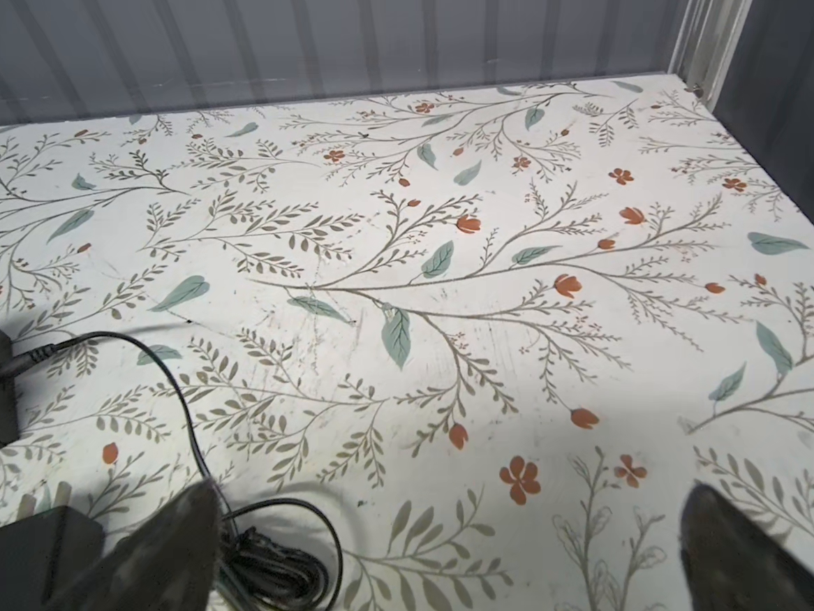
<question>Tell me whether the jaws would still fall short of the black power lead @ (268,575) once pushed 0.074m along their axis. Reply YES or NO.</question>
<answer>NO</answer>
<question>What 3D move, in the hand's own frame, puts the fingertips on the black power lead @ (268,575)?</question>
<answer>left: 0.064m / down: 0.089m / forward: 0.039m</answer>
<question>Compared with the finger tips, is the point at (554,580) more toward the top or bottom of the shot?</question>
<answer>bottom</answer>
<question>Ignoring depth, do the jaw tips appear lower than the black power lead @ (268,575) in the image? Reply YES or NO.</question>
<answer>NO</answer>
